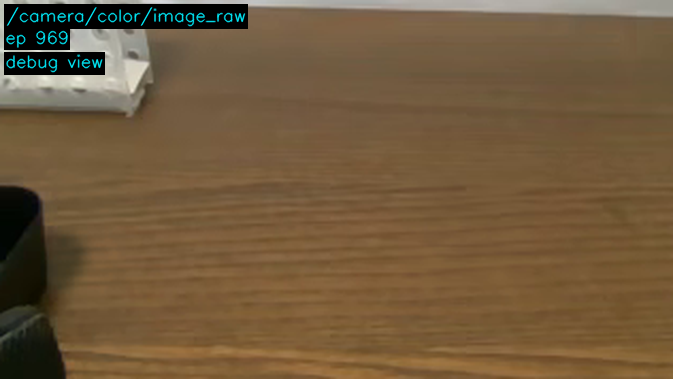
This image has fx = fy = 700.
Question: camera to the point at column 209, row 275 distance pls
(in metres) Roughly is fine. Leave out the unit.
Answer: 0.36

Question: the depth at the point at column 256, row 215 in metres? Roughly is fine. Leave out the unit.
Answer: 0.39

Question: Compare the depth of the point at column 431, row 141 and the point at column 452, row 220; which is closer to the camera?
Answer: point at column 452, row 220

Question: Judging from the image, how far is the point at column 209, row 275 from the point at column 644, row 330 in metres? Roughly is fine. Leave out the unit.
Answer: 0.21

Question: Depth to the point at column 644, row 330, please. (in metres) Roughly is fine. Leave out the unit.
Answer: 0.32

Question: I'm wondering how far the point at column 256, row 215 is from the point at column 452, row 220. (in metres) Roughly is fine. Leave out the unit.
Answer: 0.11

